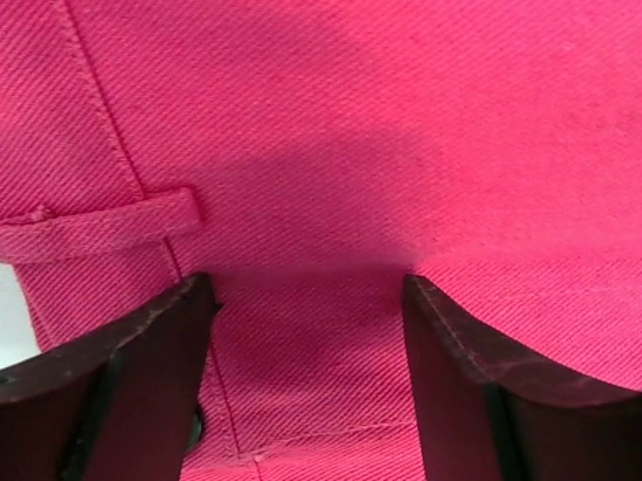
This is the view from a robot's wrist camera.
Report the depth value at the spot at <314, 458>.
174 mm
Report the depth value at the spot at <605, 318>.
155 mm
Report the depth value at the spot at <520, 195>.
136 mm
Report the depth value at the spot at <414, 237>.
141 mm
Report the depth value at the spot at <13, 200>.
134 mm
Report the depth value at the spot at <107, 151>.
130 mm
